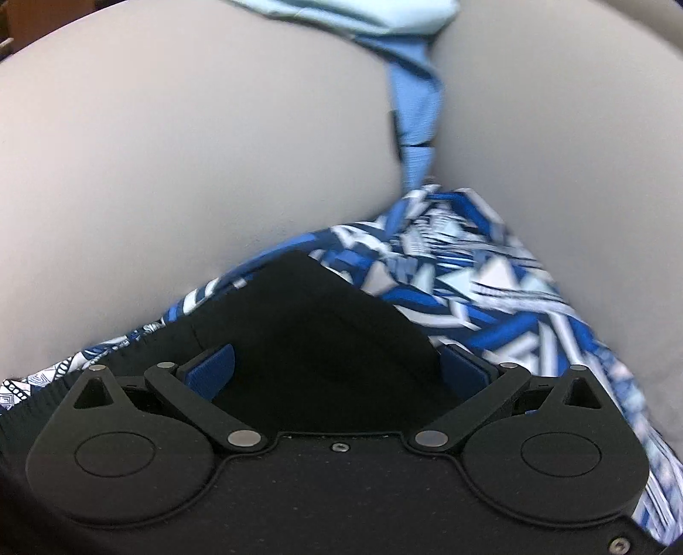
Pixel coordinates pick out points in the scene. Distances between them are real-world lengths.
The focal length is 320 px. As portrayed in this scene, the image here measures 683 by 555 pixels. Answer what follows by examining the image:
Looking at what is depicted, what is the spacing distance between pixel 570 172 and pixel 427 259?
0.116 metres

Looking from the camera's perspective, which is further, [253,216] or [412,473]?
[253,216]

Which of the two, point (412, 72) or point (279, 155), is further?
point (412, 72)

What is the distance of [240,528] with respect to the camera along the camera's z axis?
35mm

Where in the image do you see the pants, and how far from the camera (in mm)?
(312, 325), 159 mm

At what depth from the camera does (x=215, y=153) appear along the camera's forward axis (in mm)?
165

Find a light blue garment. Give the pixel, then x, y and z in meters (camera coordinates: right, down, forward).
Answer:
(416,115), at (0.058, -0.117, 0.218)

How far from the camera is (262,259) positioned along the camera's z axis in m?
0.190

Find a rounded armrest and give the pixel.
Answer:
[171, 171]

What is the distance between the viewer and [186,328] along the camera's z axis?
0.155 metres

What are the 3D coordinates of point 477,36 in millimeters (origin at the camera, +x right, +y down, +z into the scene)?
(105, -180, 180)

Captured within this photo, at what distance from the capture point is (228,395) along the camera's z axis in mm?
133

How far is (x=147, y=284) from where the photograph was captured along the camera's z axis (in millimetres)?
161

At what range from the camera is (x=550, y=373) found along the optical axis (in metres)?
0.162

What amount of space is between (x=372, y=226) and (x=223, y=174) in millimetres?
103

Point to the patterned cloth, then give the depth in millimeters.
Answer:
(470, 290), 195 millimeters

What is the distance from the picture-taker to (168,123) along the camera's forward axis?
0.485ft

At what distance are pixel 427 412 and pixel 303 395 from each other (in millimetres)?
58

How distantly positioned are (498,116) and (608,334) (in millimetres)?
171

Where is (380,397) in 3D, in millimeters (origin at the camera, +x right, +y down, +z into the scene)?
(18, 60, 140)

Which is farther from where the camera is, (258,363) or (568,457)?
(258,363)
